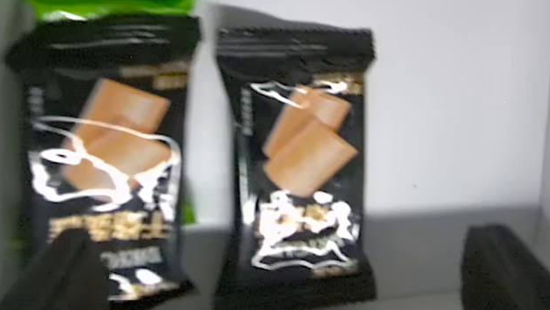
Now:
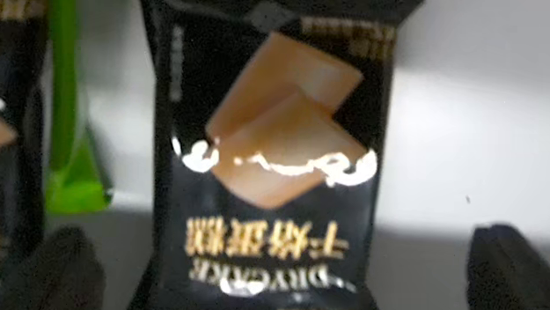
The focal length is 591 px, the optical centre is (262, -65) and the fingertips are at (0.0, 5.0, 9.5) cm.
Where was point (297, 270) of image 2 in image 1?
[323, 239]
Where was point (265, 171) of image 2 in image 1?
[300, 173]
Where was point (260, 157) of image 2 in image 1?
[297, 164]
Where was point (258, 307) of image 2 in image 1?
[301, 271]
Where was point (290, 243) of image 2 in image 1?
[318, 219]
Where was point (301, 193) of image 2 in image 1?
[322, 183]
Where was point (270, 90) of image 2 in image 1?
[299, 121]
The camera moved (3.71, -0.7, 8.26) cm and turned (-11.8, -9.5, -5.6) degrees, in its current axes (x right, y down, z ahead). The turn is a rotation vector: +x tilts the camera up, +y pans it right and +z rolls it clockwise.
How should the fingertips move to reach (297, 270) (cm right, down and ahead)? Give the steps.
In image 1: (323, 239)
Lens distortion: small
With the camera's turn undone = (323, 239) rotated by (11.8, 9.5, 5.6) degrees = (393, 112)
Shift in y = 112 − 270 = -158 px
Pixels from centre = 112 − (-65) = 177 px
Depth = (focal length × move down − pixels from centre × move ahead) ÷ shift = (591 × (-0.7) − 177 × 8.26) ÷ (-158) = (-413.7 − 1462.02) ÷ (-158) = -1875.72 ÷ (-158) = 11.9 cm
Right of the camera ≈ 0.7 cm
Down from the camera ≈ 6.4 cm
Offset = (right, down, depth) − fingertips = (0.7, 6.4, 11.9) − (0.0, 5.0, 9.5) = (0.7, 1.4, 2.4) cm
If I closed now, would that point be between the fingertips? no
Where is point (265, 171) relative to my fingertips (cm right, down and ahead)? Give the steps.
In image 1: (300, 173)
Lens distortion: small
With the camera's turn undone = (300, 173) rotated by (11.8, 9.5, 5.6) degrees = (378, 51)
Shift in y = 51 − 171 = -120 px
Pixels from centre = 51 − (-65) = 116 px
Depth = (focal length × move down − pixels from centre × move ahead) ÷ shift = (591 × (-0.7) − 116 × 8.26) ÷ (-120) = (-413.7 − 958.16) ÷ (-120) = -1371.86 ÷ (-120) = 11.4 cm
Right of the camera ≈ 0.0 cm
Down from the camera ≈ 4.3 cm
Offset = (right, down, depth) − fingertips = (0.0, 4.3, 11.4) − (0.0, 5.0, 9.5) = (0.0, -0.7, 1.9) cm
If I closed now, would that point be between the fingertips? no
